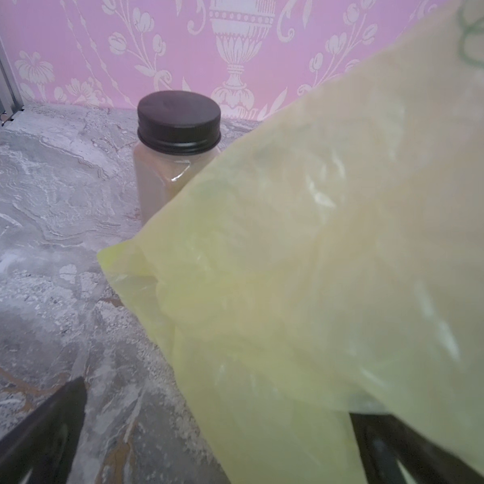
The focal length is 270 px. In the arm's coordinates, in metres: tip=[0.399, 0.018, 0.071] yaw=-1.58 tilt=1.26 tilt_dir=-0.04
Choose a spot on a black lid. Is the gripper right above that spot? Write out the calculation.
Black lid: pixel (178, 116)
Where the gripper would land: (202, 438)
Gap right in the picture ≈ -0.023 m
Gap up in the picture ≈ 0.102 m
Picture right, in the arm's axes = (cos(yaw), sin(yaw)) = (cos(-1.58), sin(-1.58)) = (-0.009, -1.000)
Picture up, in the arm's axes = (-sin(yaw), cos(yaw)) = (1.000, -0.009)
Move = gap right × picture right + gap up × picture up = -0.023 × (-0.009, -1.000) + 0.102 × (1.000, -0.009) = (0.102, 0.022) m
New position = tip + move = (0.399, 0.018) + (0.102, 0.022) = (0.501, 0.040) m
Distance to move = √(0.102² + 0.022²) = 0.104 m
Lined up (within 0.02 m)? 0.104 ≥ 0.02, so no
